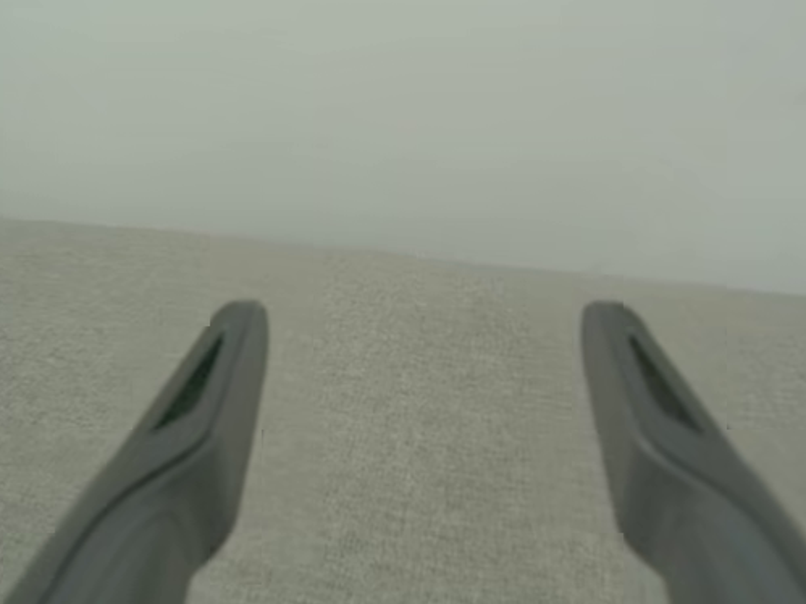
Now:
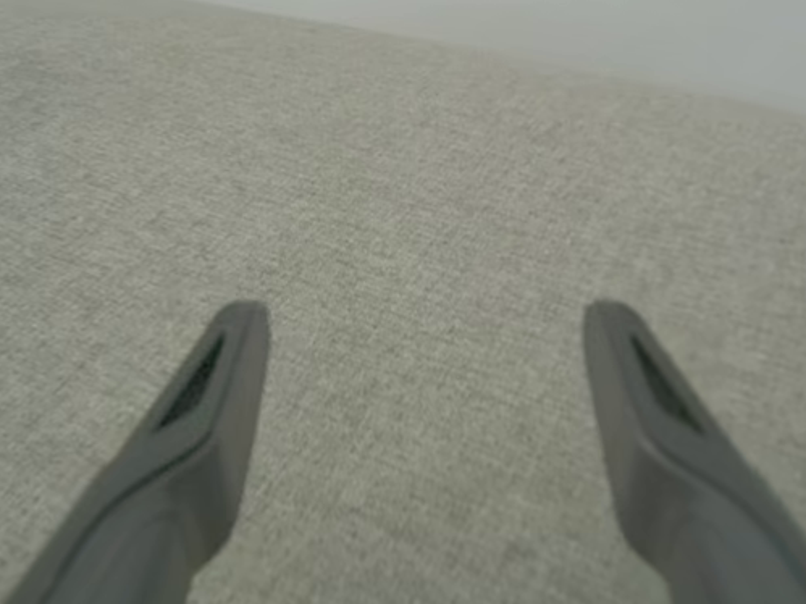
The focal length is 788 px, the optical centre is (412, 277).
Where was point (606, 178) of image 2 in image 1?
[300, 303]
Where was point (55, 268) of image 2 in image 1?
[4, 382]
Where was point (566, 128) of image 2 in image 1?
[280, 280]
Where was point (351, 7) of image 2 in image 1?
[140, 212]
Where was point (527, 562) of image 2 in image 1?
[260, 455]
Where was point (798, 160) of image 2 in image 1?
[401, 283]
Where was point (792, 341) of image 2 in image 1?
[379, 361]
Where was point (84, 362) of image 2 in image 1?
[36, 419]
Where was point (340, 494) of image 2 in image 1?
hidden
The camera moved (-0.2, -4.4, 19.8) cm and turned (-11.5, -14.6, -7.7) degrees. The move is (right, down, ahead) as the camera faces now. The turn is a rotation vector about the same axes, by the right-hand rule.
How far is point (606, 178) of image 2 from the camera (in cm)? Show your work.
In image 1: (300, 303)
Lens distortion: small
Without the rotation = (300, 303) rotated by (11.5, 14.6, 7.7) degrees = (510, 142)
Parallax in x = 510 − 606 = -96 px
Pixels from centre = 510 − 412 = 98 px
Depth = (focal length × move right − pixels from centre × move ahead) / parallax = (788 × (-0.2) − 98 × 19.8) / (-96) = (-157.6 − 1940.4) / (-96) = -2098 / (-96) = 21.9 cm
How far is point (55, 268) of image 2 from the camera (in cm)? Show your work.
In image 1: (4, 382)
Lens distortion: small
Without the rotation = (4, 382) rotated by (11.5, 14.6, 7.7) degrees = (234, 183)
Parallax in x = 234 − 55 = 179 px
Pixels from centre = 234 − 412 = -178 px
Depth = (focal length × move right − pixels from centre × move ahead) / parallax = (788 × (-0.2) − (-178) × 19.8) / 179 = (-157.6 − (-3524.4)) / 179 = 3366.8 / 179 = 18.8 cm
